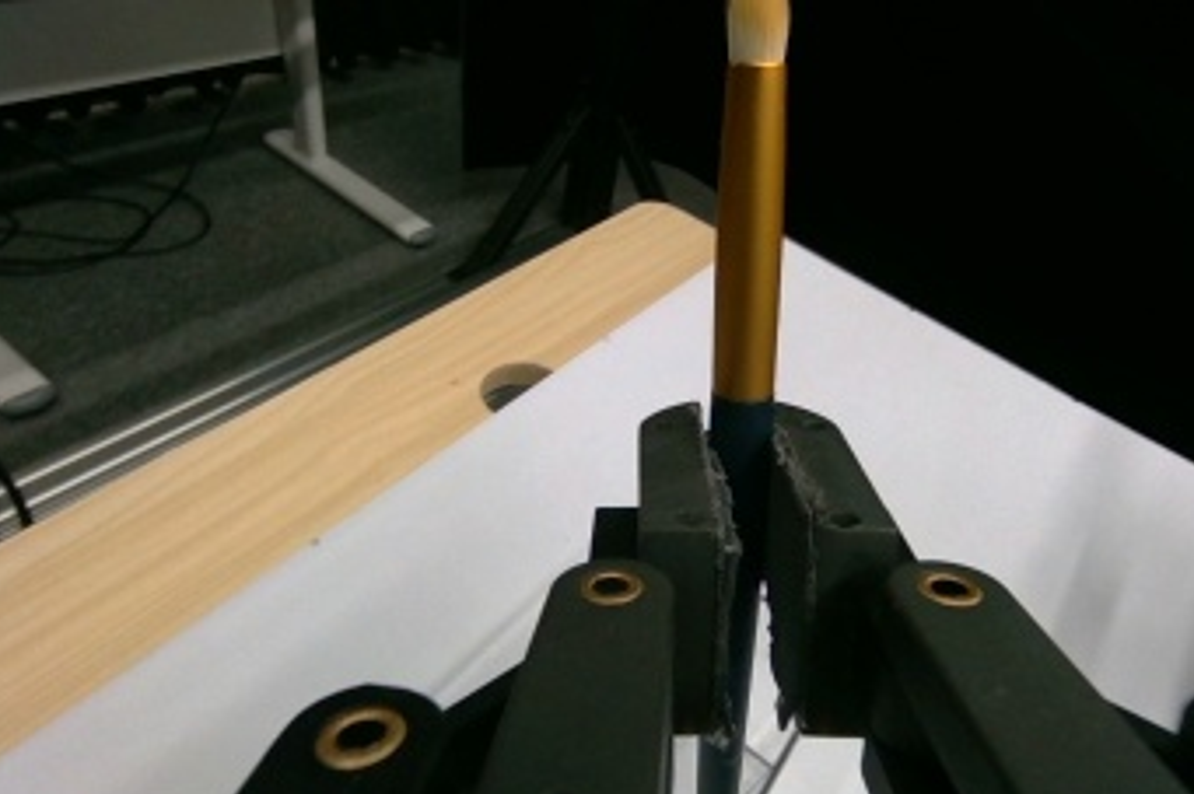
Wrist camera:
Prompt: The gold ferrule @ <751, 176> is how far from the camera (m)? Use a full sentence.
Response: From the lens, the gold ferrule @ <751, 176> is about 0.087 metres away.

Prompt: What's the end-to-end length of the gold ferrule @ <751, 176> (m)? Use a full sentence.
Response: Along its longest axis, the gold ferrule @ <751, 176> measures 0.038 metres.

